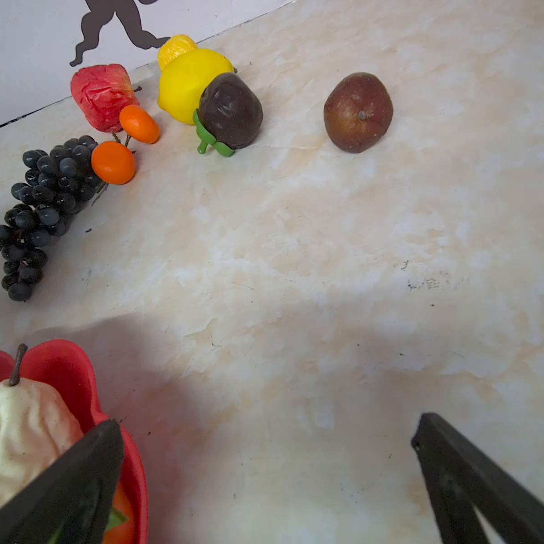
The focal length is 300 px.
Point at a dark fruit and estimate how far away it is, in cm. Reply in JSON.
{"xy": [357, 110], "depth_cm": 22.7}
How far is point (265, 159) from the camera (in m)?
0.292
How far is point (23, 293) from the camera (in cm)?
30.4
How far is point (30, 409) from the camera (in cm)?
16.6
